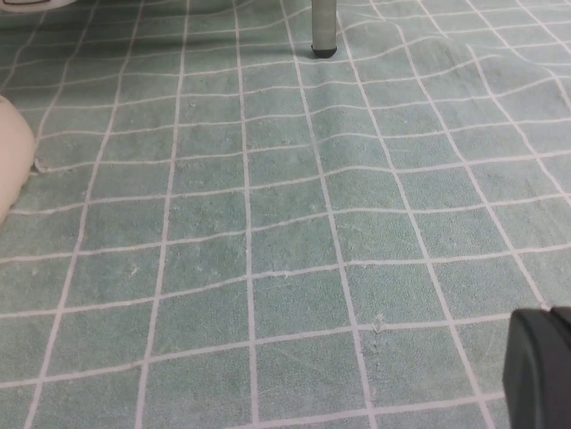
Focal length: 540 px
Operator: Which is at a greater distance from the camera, the rack leg @ (323, 27) or the surface at (473, 317)?
Robot: rack leg @ (323, 27)
Operator: Estimate the camera's range to the surface at (520, 67). Use millimetres.
Robot: 434
Operator: What is the depth value of the surface at (347, 282)? Use millimetres.
Robot: 285
Operator: how far away is the surface at (153, 207) from the camera in this shot
Use millimetres.
Robot: 341
